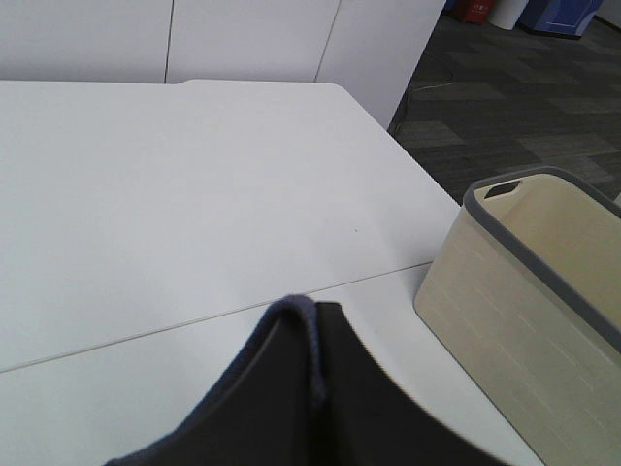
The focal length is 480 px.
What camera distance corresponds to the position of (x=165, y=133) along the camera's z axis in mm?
874

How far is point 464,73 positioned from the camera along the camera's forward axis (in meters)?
3.714

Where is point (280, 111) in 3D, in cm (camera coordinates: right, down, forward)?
(-6.1, -22.3, 105.9)

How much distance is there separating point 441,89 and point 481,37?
1647 mm

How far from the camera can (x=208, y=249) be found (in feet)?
2.256

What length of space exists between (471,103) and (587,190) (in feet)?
9.106

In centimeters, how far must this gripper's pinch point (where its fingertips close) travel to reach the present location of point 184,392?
45.2

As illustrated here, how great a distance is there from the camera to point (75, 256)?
61.7 cm

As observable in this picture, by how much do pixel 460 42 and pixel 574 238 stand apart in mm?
4026

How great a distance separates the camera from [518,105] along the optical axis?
348.9cm

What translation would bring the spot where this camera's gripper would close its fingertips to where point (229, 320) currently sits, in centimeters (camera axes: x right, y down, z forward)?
(-10.0, 10.6, 48.6)

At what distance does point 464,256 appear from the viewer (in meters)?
0.607

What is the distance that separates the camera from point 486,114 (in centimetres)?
322.5

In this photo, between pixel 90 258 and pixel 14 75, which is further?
pixel 14 75

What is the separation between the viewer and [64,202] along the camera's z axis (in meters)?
0.682

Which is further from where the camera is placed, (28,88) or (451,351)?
(28,88)

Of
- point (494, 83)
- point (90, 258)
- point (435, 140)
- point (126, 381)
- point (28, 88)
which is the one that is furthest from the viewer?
point (494, 83)

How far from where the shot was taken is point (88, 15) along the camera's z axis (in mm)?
880

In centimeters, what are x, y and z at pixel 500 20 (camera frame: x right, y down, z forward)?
(195.3, -194.5, 492.5)

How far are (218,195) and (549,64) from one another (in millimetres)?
4615

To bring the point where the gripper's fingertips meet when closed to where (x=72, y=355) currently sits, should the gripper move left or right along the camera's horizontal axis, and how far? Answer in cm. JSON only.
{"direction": "left", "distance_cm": 25.4}

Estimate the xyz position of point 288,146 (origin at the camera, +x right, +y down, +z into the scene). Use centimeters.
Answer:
(-4.0, -13.1, 95.7)

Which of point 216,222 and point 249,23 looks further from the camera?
point 249,23

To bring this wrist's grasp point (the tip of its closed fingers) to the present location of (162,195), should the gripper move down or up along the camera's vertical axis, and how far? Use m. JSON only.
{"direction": "up", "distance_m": 0.057}

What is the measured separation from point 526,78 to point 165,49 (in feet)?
12.343

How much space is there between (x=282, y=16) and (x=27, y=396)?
90.1 centimetres

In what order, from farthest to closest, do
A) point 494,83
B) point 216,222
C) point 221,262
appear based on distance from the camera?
point 494,83 > point 216,222 > point 221,262
